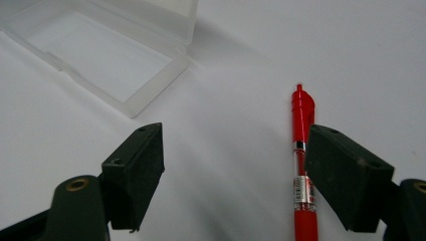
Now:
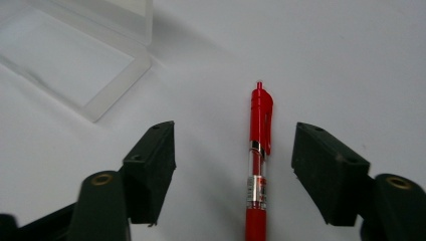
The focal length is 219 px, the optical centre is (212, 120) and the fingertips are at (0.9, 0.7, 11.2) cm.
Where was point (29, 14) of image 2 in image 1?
[69, 16]
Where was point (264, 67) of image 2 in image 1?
[303, 72]
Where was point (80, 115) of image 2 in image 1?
[119, 111]
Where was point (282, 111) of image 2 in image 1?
[324, 114]
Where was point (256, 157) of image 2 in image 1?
[302, 158]
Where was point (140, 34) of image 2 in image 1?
[180, 35]
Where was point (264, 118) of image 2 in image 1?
[307, 120]
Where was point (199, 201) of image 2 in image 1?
[242, 201]
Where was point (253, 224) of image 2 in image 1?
[303, 226]
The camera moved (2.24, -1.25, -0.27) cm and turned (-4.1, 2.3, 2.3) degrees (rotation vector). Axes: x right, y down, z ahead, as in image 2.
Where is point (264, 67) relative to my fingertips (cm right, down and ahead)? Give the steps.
In image 1: (303, 72)
Lens distortion: small
Corrected for the turn = (303, 72) rotated by (4.1, -2.3, -2.3) degrees = (292, 53)
Parallax in x = 292 - 264 = 28 px
Pixels from centre = 292 - 212 = 80 px
Depth = (focal length * move right - pixels from centre * move ahead) / parallax = (219 * 2.24 - 80 * (-0.27)) / 28 = (490.56 - (-21.6)) / 28 = 512.16 / 28 = 18.3 cm
Right of the camera = (x - centre x) * depth / focal length = (264 - 212) * 18.3 / 219 = 4.3 cm
Down from the camera = (y - centre y) * depth / focal length = (67 - 120) * 18.3 / 219 = -4.4 cm
From the fingertips = (right, down, depth) - fingertips = (4.3, -4.4, 18.3) - (0.9, 0.7, 11.2) = (3.4, -5.1, 7.1) cm
If I closed now, would that point be between the fingertips? no
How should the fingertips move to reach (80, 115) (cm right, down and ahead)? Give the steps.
In image 1: (119, 111)
Lens distortion: small
Corrected for the turn = (119, 111) rotated by (4.1, -2.3, -2.3) degrees = (107, 99)
Parallax in x = 107 - 80 = 27 px
Pixels from centre = 107 - 212 = -105 px
Depth = (focal length * move right - pixels from centre * move ahead) / parallax = (219 * 2.24 - (-105) * (-0.27)) / 27 = (490.56 - 28.35) / 27 = 462.21 / 27 = 17.1 cm
Right of the camera = (x - centre x) * depth / focal length = (80 - 212) * 17.1 / 219 = -10.3 cm
Down from the camera = (y - centre y) * depth / focal length = (115 - 120) * 17.1 / 219 = -0.4 cm
From the fingertips = (right, down, depth) - fingertips = (-10.3, -0.4, 17.1) - (0.9, 0.7, 11.2) = (-11.2, -1.1, 5.9) cm
If I closed now, would that point be between the fingertips? no
